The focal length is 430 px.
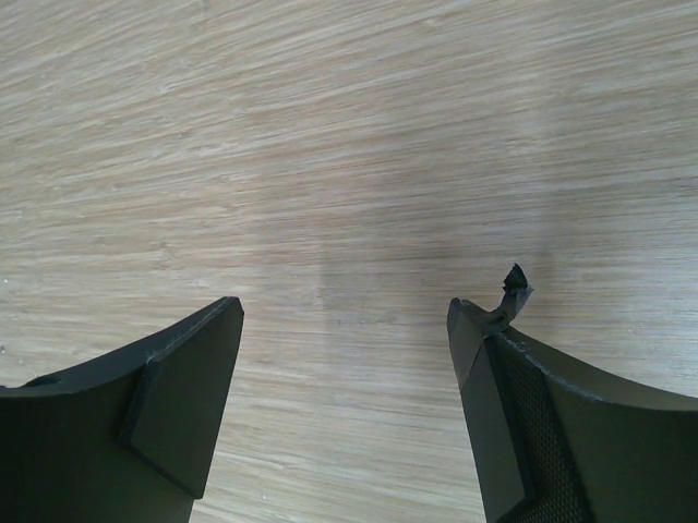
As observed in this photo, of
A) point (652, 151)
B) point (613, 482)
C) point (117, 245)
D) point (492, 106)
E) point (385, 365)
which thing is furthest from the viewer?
point (117, 245)

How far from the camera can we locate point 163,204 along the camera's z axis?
24.7 cm

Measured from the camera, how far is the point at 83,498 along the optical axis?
69 mm

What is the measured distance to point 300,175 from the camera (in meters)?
0.206

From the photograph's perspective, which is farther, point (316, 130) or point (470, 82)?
point (316, 130)

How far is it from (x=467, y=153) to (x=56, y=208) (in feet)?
0.908

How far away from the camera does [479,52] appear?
0.169m

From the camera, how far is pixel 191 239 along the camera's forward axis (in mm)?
238

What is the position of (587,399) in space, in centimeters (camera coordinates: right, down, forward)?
(3.7, 2.2, 6.7)

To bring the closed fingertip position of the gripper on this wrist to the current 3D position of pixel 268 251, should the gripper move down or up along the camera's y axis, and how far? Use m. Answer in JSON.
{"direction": "up", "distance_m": 0.023}

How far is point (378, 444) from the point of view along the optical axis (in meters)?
0.194

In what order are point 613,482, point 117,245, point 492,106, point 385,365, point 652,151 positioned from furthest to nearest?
point 117,245
point 385,365
point 492,106
point 652,151
point 613,482

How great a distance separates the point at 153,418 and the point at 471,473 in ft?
0.458

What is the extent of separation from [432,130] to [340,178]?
46mm

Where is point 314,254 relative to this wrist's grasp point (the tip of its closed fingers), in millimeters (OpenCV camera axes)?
(-14, -21, 55)

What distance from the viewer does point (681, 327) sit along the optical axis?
14.4 centimetres

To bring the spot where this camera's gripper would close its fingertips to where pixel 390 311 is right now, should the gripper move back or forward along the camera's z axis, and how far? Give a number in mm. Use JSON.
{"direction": "forward", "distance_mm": 40}

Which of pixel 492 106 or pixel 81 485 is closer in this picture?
pixel 81 485

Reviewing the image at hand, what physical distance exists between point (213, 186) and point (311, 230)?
6.6cm

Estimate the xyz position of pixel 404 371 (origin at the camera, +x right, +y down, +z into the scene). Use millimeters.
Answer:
(23, 48, 188)

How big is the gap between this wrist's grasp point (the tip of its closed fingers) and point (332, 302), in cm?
5.3

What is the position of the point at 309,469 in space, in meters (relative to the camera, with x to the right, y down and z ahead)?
(-0.021, 0.103, 0.211)

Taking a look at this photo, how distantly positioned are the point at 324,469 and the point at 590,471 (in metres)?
0.166

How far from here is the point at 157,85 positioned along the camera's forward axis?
245 millimetres

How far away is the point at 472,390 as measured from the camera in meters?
0.127

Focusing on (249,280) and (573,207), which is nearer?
(573,207)

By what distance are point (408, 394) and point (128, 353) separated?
0.125 meters
